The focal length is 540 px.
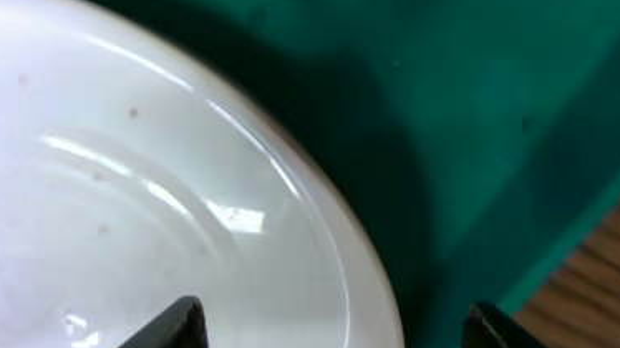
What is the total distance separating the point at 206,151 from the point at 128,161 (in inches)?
0.72

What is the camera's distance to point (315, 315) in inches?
5.12

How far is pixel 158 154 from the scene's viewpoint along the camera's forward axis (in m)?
0.115

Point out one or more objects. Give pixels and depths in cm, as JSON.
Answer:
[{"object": "tray", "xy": [519, 32], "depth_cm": 10.3}, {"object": "plate", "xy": [24, 216], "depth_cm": 12.9}]

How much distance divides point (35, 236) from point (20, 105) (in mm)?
34

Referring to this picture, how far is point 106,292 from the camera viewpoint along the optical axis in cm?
13.6

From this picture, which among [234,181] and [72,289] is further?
[72,289]

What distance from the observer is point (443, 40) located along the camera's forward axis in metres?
0.106

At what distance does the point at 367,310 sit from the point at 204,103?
0.195 feet

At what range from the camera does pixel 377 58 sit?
0.109 meters

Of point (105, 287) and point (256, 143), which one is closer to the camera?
point (256, 143)

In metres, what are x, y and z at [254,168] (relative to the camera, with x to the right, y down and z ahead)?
(-0.011, -0.001, 0.112)

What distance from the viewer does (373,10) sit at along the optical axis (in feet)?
0.342

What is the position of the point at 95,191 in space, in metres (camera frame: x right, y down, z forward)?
(-0.048, 0.004, 0.123)

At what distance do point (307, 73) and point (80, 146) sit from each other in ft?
0.169

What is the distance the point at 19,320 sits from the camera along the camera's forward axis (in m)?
0.146

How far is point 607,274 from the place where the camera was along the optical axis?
5.25 inches
